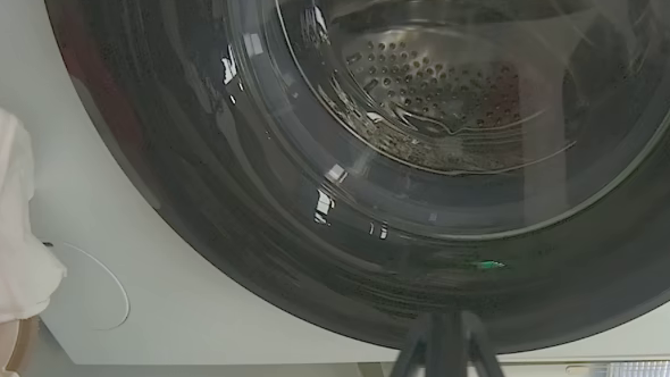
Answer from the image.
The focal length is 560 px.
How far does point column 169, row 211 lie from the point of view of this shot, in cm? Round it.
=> Approx. 38 centimeters.
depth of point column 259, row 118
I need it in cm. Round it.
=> Approx. 38 centimeters.
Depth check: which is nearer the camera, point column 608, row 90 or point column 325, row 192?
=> Point column 608, row 90.
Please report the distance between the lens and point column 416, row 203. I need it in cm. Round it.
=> Approx. 40 centimeters.
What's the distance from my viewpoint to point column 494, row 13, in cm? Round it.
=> Approx. 34 centimeters.
